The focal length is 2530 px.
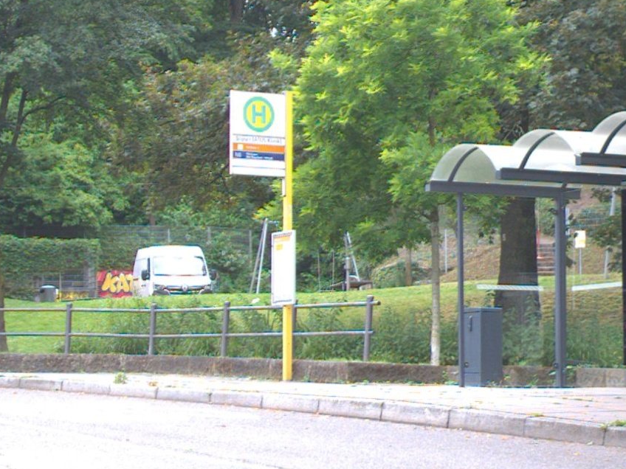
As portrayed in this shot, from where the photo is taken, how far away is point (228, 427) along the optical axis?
22.6 m

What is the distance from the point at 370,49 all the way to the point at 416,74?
1619mm

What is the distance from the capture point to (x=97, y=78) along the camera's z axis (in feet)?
125

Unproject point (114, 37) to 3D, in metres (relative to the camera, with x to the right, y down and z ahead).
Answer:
(-2.96, -2.92, 37.92)

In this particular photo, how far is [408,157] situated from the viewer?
1285 inches

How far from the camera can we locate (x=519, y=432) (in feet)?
69.8

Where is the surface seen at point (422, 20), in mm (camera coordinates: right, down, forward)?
(1560, -3035, 36091)

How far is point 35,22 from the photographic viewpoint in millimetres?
39260

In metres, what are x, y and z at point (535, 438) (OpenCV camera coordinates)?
(1.84, 1.68, 20.83)

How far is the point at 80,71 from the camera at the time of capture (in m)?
37.7

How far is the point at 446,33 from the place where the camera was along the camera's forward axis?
34.1m

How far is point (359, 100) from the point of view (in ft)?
111

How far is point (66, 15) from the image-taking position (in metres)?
39.2

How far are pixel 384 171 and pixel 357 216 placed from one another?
2.43 ft
